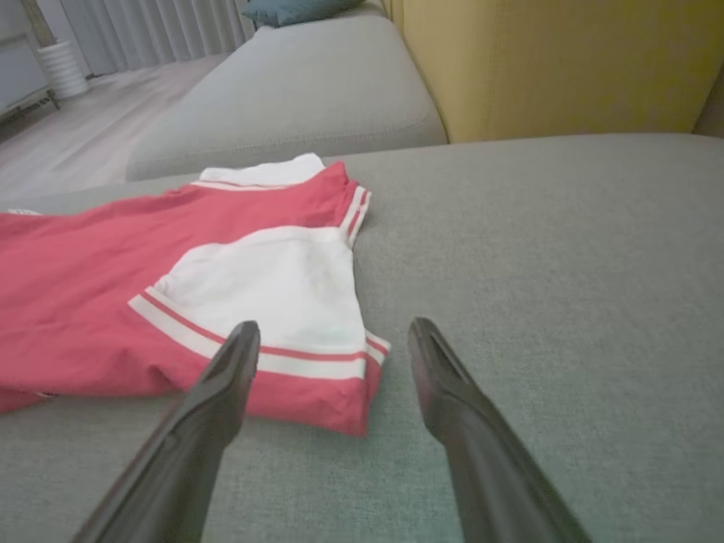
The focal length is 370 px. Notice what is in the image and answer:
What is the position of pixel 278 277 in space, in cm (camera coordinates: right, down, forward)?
(-5.0, 0.3, 22.1)

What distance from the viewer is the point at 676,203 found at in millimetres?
294

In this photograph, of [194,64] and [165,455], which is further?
[194,64]

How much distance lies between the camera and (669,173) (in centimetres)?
33.2

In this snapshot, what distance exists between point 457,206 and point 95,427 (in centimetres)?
28.6

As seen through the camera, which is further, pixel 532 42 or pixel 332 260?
pixel 532 42

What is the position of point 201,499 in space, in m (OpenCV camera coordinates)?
(-0.030, 0.043, 0.064)

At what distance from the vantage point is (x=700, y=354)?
0.192 m

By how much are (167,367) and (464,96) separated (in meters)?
0.548

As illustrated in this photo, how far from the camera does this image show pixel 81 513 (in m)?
0.152

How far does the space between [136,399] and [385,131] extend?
1.704 ft

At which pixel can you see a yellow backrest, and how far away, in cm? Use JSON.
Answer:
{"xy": [562, 61], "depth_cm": 47.4}

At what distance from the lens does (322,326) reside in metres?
0.191

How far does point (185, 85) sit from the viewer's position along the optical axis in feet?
8.368

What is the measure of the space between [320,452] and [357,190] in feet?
0.654

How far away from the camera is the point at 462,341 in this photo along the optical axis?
0.205m

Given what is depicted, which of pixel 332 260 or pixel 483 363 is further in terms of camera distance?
pixel 332 260

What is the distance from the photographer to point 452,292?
0.232 metres
